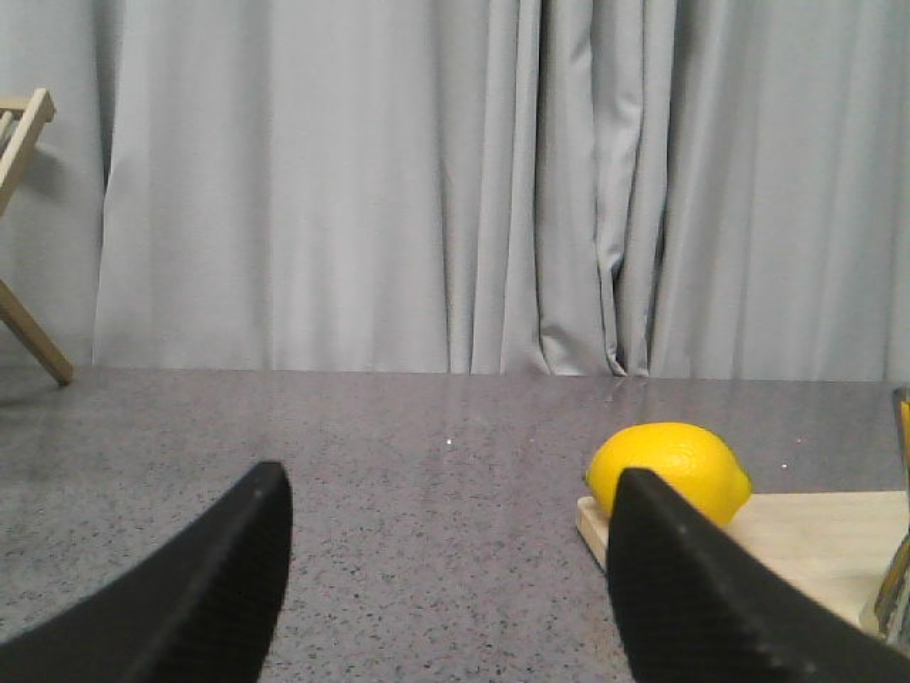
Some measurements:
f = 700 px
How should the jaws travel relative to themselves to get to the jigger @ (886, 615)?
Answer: 0.208 m right; 0.182 m down; 0.165 m forward
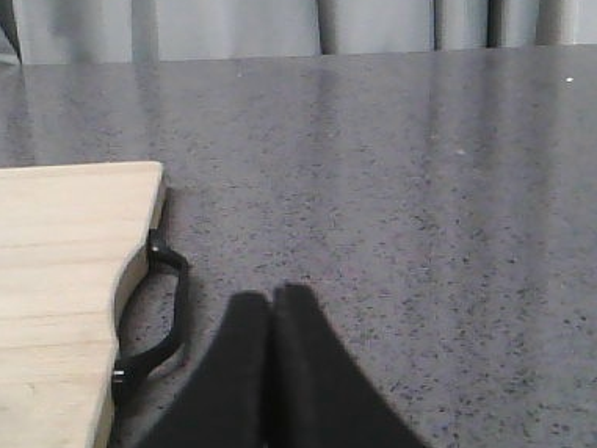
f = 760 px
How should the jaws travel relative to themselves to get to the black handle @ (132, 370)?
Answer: 0.049 m left; 0.097 m down; 0.121 m forward
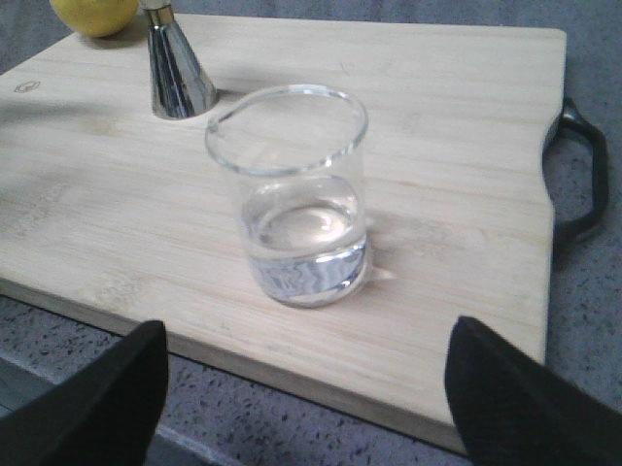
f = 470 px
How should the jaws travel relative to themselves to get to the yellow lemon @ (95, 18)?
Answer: 0.157 m left; 0.087 m up; 0.286 m forward
